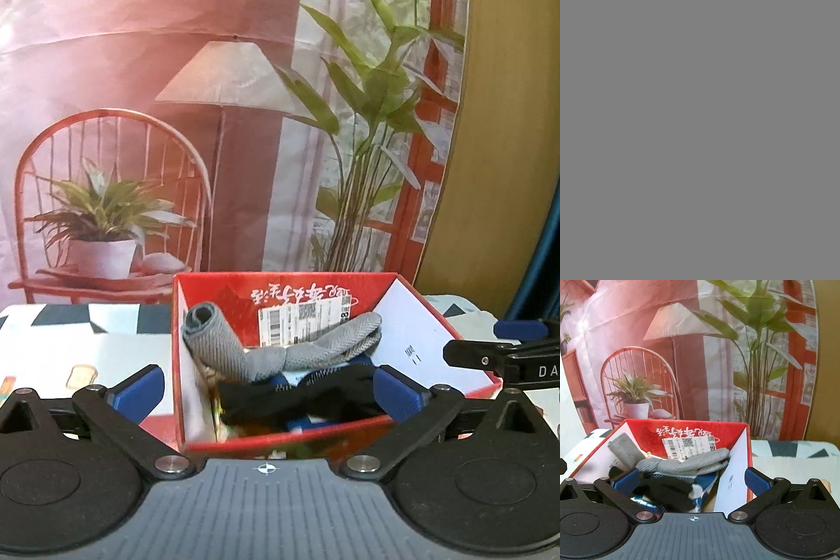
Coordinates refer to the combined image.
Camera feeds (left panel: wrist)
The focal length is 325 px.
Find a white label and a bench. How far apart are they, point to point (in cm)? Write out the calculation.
White label: pixel (304, 320), depth: about 44.1 cm
Bench: pixel (55, 346), depth: about 41.0 cm
Gap across the image: about 37.3 cm
Depth gap = 44.1 - 41.0 = 3.1 cm
Straight-line distance = sqrt(gap across the image^2 + depth gap^2) = sqrt(37.3^2 + 3.1^2) = 37.4 cm
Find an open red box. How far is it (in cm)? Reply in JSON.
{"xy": [425, 310], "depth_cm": 38.0}
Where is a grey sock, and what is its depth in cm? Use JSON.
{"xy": [273, 349], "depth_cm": 37.5}
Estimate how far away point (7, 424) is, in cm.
6.4
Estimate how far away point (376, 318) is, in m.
0.44
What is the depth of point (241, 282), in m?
0.39
